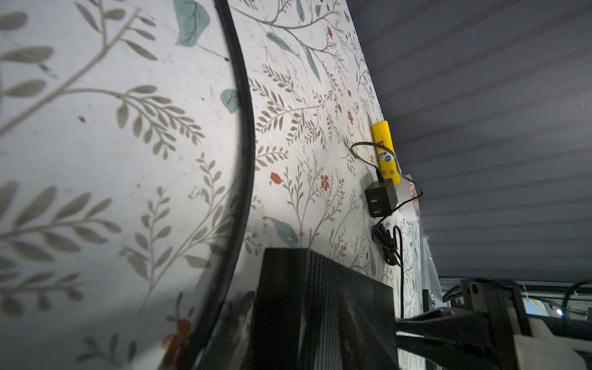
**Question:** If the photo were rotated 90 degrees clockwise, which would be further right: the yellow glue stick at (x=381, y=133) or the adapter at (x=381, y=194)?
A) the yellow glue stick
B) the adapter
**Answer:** A

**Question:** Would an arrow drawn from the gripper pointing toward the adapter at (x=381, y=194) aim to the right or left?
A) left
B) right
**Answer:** B

